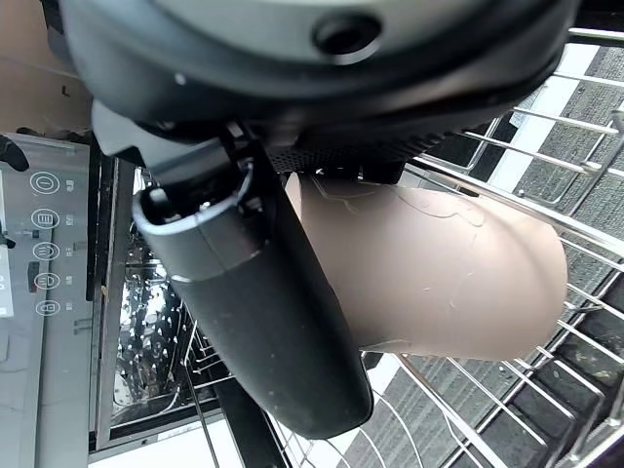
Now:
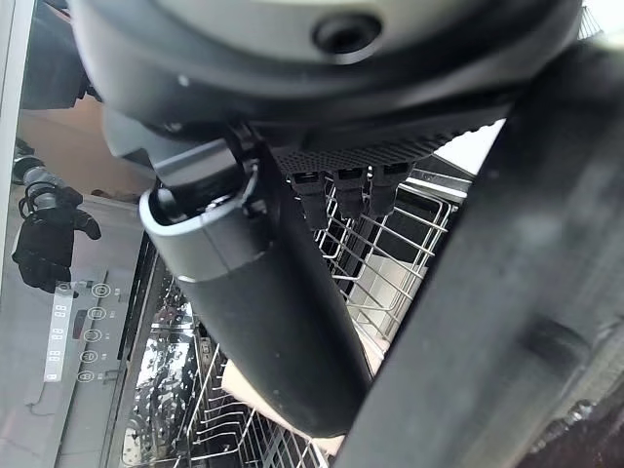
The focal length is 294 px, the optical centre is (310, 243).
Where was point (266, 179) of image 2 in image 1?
on the gripper
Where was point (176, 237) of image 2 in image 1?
moved
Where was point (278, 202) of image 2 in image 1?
on the gripper
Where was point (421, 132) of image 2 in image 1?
on the gripper
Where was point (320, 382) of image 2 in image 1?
on the gripper
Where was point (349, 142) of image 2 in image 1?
on the gripper
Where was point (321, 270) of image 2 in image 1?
on the gripper
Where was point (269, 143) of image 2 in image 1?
on the gripper
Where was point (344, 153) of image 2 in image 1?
on the gripper
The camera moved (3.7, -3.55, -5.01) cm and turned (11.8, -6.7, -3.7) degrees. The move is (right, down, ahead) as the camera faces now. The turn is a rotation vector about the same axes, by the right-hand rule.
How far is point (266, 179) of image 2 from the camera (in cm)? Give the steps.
Match in image 1: it moves with the camera, so can't triangulate
Estimated depth: about 5.4 cm
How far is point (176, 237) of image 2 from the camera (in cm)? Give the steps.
Match in image 1: it moved, so can't triangulate
Estimated depth: about 5.1 cm
